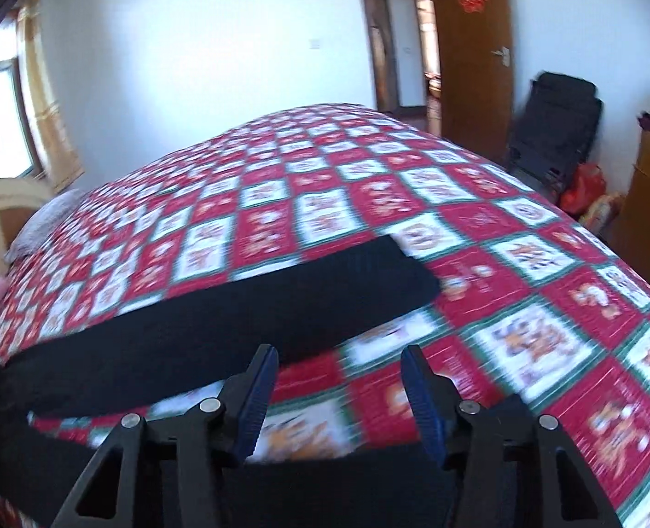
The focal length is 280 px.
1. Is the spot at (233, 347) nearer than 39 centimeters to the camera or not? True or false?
True.
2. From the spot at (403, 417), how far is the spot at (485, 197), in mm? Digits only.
363
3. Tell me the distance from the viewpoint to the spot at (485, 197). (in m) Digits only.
0.387
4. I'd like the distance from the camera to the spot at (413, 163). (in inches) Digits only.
20.4
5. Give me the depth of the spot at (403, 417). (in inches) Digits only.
6.6
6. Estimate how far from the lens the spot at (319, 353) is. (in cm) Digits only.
23.6
